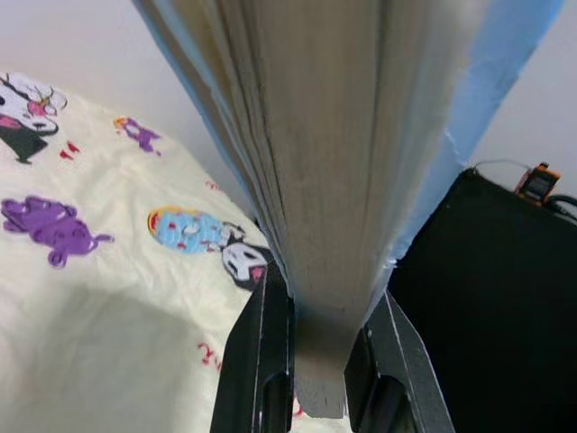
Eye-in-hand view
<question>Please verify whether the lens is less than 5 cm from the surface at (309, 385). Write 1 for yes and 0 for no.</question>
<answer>0</answer>
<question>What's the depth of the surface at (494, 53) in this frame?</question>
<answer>4.8 cm</answer>
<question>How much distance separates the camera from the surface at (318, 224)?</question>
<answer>6.1 cm</answer>
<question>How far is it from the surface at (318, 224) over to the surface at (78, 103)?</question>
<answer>83.4 cm</answer>
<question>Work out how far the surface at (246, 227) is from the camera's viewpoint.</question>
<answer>79.4 cm</answer>
